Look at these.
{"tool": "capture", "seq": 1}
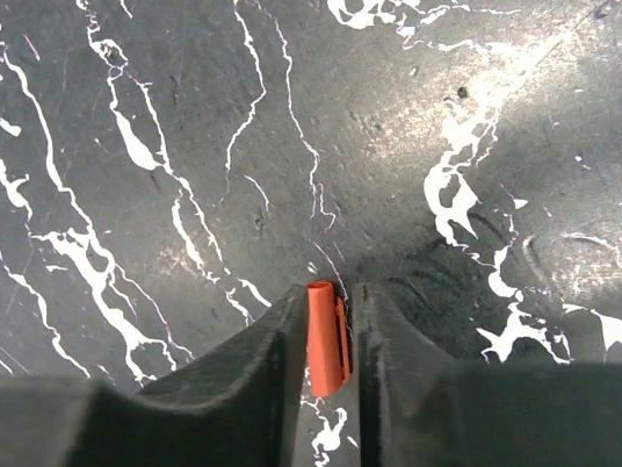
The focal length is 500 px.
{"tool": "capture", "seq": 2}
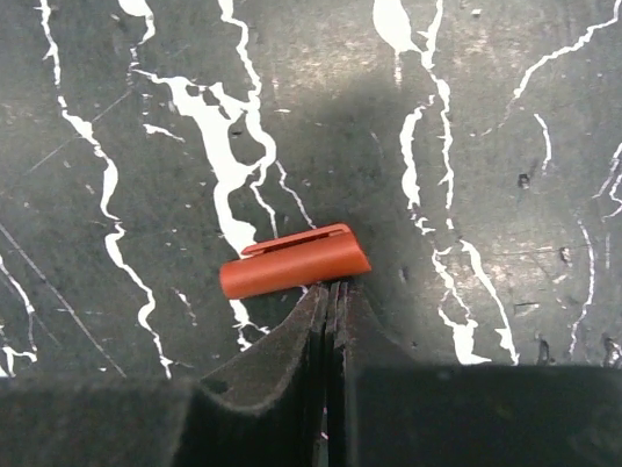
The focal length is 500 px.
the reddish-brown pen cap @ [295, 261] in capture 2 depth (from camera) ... 0.142m
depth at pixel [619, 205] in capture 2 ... 0.137m
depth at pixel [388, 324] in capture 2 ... 0.153m
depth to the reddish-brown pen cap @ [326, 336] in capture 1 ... 0.181m
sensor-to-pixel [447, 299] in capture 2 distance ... 0.149m
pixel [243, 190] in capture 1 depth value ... 0.193m
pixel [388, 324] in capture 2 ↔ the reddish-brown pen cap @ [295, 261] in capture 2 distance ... 0.036m
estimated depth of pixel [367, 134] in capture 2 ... 0.141m
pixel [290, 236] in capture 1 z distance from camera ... 0.190m
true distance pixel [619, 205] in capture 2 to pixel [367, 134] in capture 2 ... 0.076m
